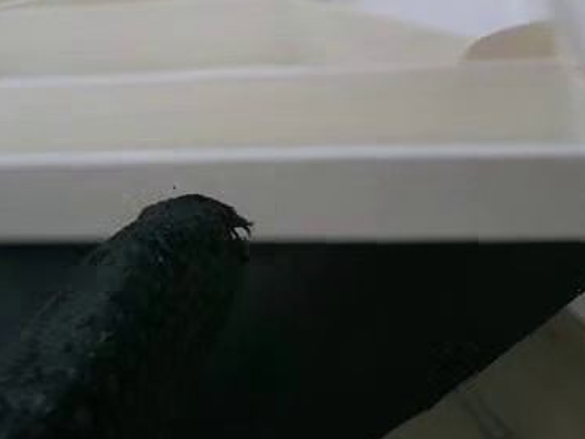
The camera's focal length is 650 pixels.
- How far into the scene is the point at (113,436), counting from the camera? Give it in meters. Number only.
= 0.065
- Find the depth of the point at (283,283). Give it in meters. Number only.
= 0.193
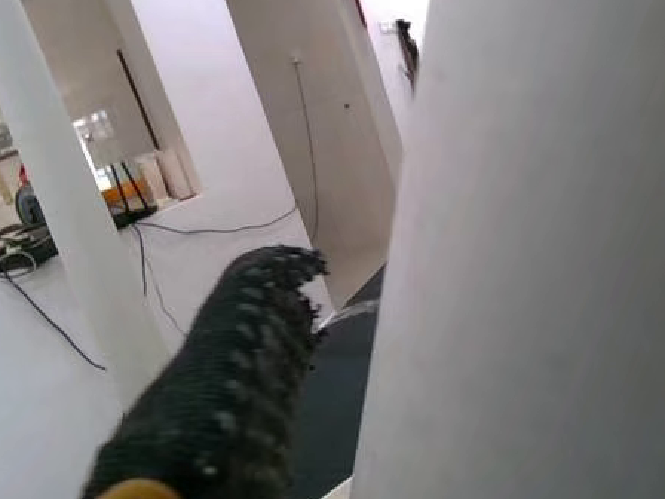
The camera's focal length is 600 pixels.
- How far into the scene is the point at (621,153), counting from the camera? Give it in meters. Number only.
= 0.069
- Find the depth of the point at (636,28). Give it in meters. Number only.
= 0.068
